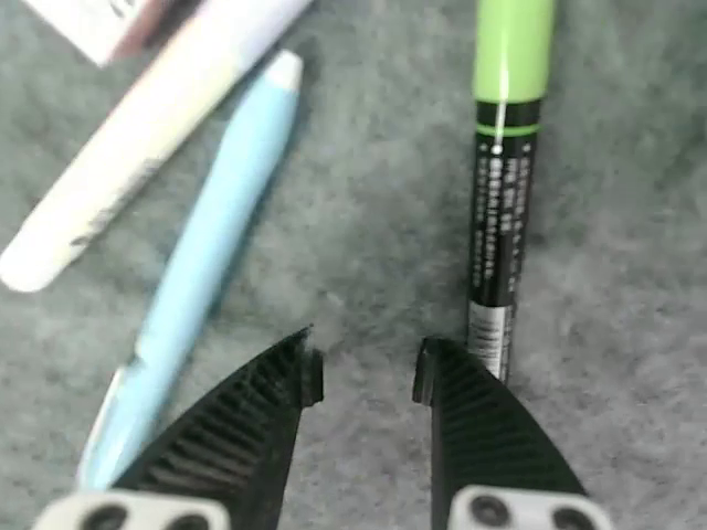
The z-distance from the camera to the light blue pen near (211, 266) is 0.106 meters.
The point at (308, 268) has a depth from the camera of 0.113 meters.
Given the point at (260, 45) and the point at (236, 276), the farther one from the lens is the point at (236, 276).
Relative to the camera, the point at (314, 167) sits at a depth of 0.102 meters.
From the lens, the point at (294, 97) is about 0.092 meters away.
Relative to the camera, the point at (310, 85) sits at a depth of 0.095 meters.
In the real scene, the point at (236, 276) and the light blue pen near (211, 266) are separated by 0.009 meters, point to point.
